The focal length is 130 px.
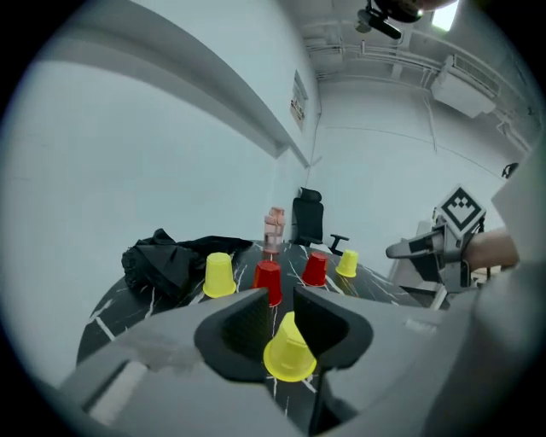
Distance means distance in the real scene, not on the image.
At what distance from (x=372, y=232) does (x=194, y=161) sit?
1.909 m

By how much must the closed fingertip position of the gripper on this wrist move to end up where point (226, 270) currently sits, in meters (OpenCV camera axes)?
(-0.112, 0.045, 0.134)

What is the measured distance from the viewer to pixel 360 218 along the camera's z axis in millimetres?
1494

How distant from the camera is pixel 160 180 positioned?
1.246ft

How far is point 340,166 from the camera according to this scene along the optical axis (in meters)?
1.532

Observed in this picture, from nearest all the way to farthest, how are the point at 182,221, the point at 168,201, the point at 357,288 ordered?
1. the point at 357,288
2. the point at 168,201
3. the point at 182,221

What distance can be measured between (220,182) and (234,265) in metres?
0.488

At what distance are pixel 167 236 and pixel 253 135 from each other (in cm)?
84.6

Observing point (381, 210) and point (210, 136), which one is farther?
point (381, 210)

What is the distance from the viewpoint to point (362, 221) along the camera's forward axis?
1.486 metres

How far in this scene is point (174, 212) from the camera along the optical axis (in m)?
0.460

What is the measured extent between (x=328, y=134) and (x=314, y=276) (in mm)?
1960

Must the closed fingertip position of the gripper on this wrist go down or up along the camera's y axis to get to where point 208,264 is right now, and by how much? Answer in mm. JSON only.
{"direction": "down", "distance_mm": 31}

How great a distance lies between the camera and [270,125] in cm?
81.1

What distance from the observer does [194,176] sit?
50.8 cm

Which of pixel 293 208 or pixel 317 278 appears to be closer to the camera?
pixel 317 278

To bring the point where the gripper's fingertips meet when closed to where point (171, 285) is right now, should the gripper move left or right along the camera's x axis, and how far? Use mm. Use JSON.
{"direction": "left", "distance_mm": 204}

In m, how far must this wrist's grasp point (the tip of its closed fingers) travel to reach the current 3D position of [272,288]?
0.149

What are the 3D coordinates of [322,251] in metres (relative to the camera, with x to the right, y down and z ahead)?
(0.224, 0.146, 0.611)

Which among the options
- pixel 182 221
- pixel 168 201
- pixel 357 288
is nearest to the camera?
pixel 357 288

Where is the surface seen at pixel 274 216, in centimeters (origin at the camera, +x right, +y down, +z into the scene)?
(-1.0, -2.1, 47.8)

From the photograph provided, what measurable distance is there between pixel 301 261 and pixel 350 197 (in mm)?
1444

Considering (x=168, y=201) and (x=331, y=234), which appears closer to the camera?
(x=168, y=201)

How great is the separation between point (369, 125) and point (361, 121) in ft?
0.420

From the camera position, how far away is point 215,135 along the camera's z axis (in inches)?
21.36

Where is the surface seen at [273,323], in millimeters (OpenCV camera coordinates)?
(-6, 179, 191)

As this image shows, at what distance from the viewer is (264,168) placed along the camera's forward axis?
1.011 meters
